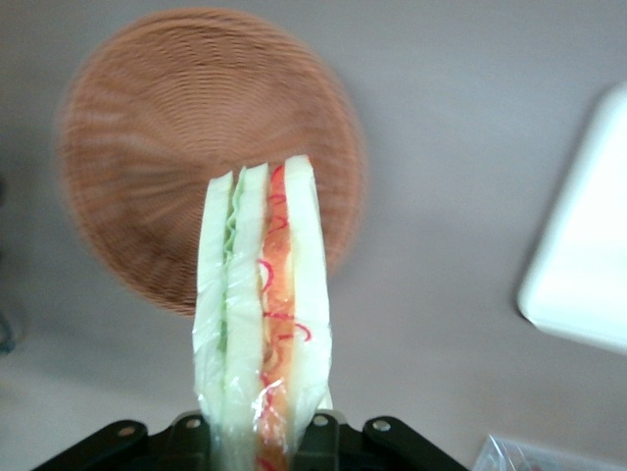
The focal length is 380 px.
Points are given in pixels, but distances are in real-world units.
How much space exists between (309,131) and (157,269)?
0.22 metres

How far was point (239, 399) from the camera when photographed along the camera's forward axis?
10.9 cm

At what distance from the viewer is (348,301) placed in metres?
0.45

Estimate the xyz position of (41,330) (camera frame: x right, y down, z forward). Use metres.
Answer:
(-0.349, 0.114, 0.480)

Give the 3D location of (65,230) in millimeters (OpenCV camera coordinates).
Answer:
(-295, -12, 443)

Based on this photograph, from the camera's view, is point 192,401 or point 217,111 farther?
point 192,401

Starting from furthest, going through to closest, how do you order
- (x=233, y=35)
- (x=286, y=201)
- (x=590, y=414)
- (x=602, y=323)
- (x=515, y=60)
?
(x=590, y=414) → (x=602, y=323) → (x=515, y=60) → (x=233, y=35) → (x=286, y=201)

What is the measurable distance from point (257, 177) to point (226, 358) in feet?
0.22

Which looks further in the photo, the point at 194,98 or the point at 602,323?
the point at 602,323

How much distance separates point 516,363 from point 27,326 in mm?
611

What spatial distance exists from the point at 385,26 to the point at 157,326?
0.42m

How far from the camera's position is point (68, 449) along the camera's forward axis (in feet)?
0.32

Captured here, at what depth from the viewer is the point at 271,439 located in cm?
10.7

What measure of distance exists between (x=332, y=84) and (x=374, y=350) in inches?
12.06

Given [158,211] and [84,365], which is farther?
[84,365]

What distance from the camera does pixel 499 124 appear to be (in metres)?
0.39

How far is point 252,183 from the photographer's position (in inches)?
5.70

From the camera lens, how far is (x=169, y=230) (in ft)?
1.38

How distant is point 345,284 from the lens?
44.4 centimetres

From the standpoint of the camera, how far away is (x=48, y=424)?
518 millimetres

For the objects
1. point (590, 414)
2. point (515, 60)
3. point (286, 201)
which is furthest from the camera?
point (590, 414)

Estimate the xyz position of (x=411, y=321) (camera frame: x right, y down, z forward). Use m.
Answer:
(0.114, 0.096, 0.452)

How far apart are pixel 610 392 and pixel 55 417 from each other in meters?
0.72
